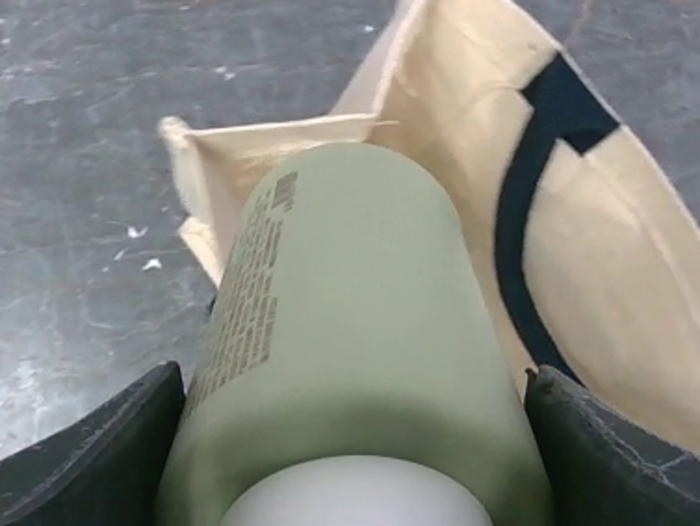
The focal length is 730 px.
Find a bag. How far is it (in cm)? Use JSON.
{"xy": [602, 283], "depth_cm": 35.7}
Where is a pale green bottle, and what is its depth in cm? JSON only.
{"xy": [355, 497], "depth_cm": 9.4}
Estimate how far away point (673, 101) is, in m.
0.56
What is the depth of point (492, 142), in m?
0.32
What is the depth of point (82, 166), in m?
0.49
